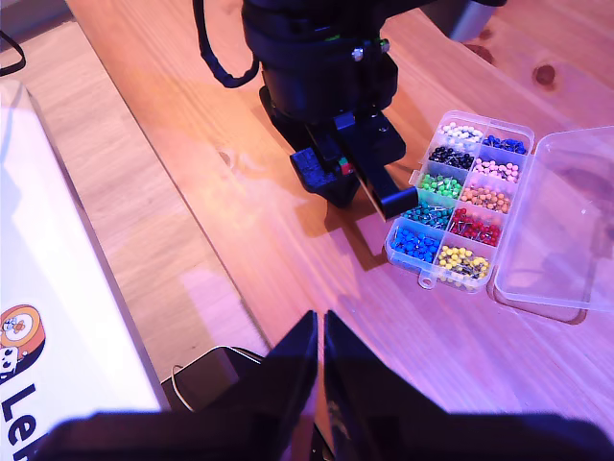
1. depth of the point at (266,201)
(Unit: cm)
Roughly 32.2 centimeters
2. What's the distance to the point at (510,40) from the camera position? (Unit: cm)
Roughly 37.3 centimeters
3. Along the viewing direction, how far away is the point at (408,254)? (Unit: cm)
Roughly 27.8 centimeters
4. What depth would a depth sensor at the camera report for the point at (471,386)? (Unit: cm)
Roughly 24.0 centimeters
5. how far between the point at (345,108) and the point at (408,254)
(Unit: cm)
Roughly 10.8 centimeters
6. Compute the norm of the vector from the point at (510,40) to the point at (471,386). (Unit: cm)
Roughly 29.4 centimeters
